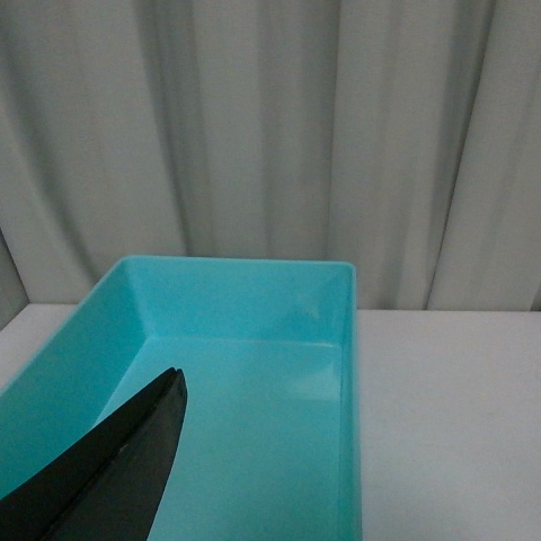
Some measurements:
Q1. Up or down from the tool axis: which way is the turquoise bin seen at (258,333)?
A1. down

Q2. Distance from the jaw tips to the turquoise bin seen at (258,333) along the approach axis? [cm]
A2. 32.3

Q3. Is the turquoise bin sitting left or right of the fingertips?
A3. left

